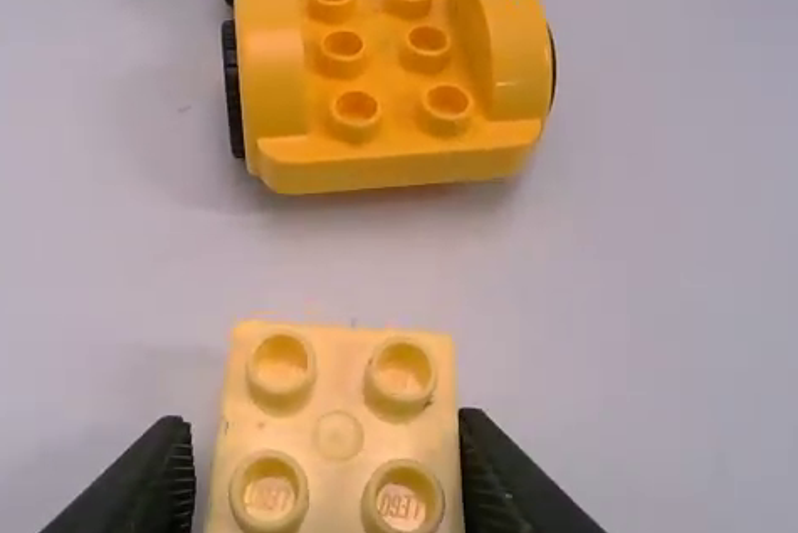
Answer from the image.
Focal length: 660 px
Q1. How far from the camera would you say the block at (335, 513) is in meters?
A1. About 0.08 m

